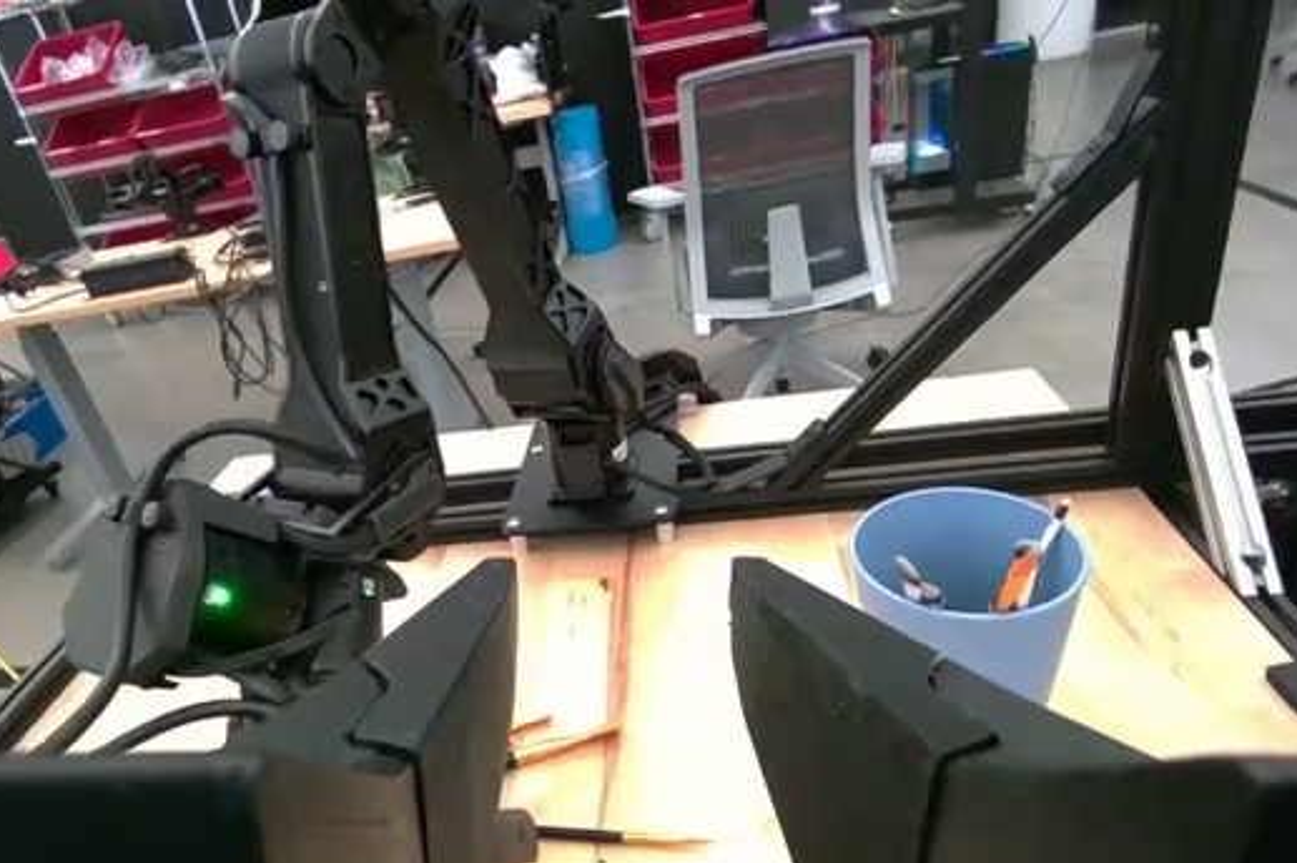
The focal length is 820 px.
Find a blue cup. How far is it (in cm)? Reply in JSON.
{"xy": [957, 528], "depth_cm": 36.2}
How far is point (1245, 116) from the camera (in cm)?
41.2
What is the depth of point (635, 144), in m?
3.85
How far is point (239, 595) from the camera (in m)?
0.30
